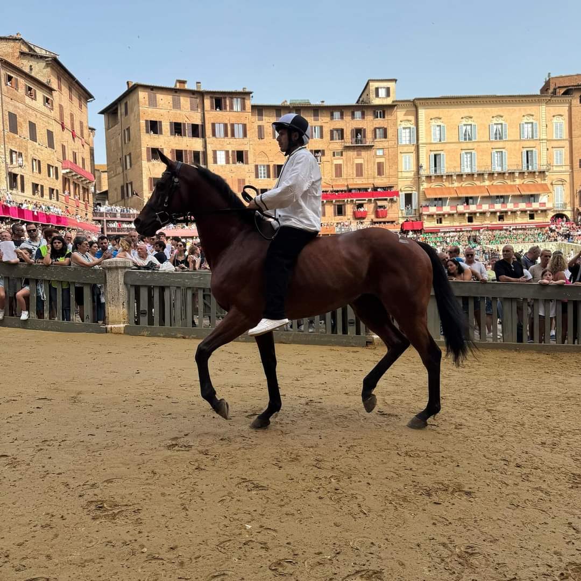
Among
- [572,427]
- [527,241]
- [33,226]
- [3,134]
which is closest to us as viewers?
[572,427]

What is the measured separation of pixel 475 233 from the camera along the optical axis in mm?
60094

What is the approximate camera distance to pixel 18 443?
4258 millimetres

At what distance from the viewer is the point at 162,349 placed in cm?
880

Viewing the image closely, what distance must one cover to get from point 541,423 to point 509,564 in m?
2.68

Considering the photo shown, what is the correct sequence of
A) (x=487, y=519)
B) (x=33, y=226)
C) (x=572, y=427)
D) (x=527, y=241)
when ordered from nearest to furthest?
(x=487, y=519) → (x=572, y=427) → (x=33, y=226) → (x=527, y=241)

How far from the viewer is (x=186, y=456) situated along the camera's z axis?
3.99 m

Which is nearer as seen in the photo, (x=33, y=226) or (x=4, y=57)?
(x=33, y=226)

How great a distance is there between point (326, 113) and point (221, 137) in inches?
527

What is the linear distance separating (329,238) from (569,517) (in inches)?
114

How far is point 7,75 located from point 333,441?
46476 mm

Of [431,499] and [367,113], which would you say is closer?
[431,499]

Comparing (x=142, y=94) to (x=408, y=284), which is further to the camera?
(x=142, y=94)

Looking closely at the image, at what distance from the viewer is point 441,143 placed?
63750 millimetres

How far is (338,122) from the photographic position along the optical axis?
61719 millimetres

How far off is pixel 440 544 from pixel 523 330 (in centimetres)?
729

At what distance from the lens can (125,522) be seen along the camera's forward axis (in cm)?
297

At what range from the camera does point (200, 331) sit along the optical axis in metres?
9.94

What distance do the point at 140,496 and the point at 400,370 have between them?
496 cm

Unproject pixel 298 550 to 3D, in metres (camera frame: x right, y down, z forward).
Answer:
(0.04, 1.29, 2.72)

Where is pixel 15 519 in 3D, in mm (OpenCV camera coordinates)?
(-1517, 1265, 3014)

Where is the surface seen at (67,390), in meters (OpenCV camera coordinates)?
(-2.44, 1.09, 5.99)

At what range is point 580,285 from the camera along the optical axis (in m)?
9.05
